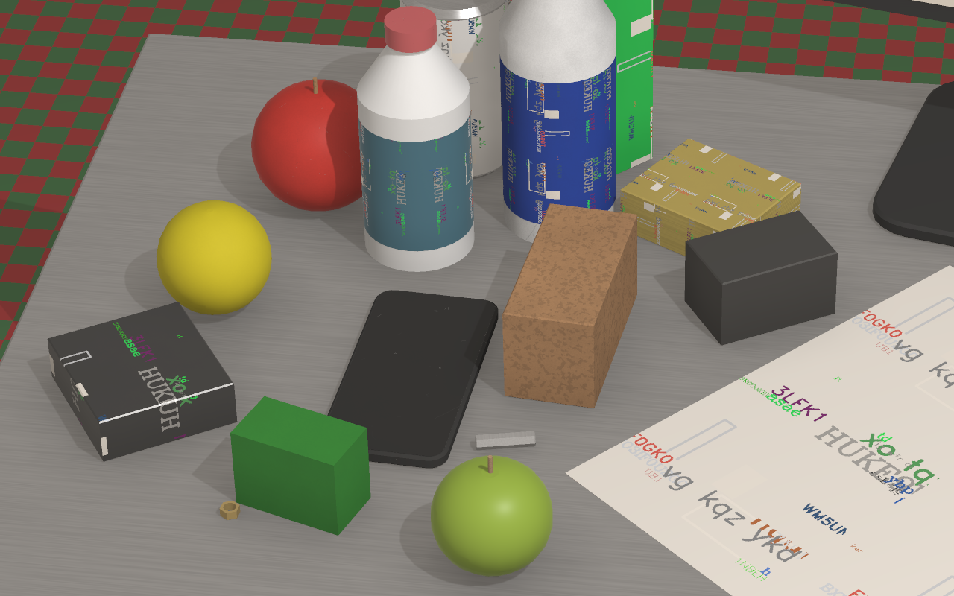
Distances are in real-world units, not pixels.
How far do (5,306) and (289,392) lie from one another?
171.6 centimetres

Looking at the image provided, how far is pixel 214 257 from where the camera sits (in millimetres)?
1964

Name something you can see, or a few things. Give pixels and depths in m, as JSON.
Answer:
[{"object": "nut", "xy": [231, 507], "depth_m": 1.862}, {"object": "box", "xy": [760, 277], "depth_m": 1.954}]

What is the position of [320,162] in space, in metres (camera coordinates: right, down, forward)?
(-0.093, -0.081, 2.043)

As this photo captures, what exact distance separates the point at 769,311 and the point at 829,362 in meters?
0.05

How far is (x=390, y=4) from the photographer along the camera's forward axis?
4.09 m

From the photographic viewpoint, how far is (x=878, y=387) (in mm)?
1936

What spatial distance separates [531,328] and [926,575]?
262 mm

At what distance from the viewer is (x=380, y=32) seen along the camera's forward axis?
4.04 m

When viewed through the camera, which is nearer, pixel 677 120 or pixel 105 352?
pixel 105 352

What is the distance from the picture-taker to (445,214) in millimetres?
2019

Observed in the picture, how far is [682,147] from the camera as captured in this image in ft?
6.84

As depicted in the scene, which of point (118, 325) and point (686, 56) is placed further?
point (686, 56)

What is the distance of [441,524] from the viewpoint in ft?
5.87

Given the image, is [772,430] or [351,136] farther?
[351,136]

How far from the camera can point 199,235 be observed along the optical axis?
1.97 m

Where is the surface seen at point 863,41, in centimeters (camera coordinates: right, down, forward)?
(44.9, -29.8, 399.9)

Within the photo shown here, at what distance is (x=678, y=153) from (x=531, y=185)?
0.10m
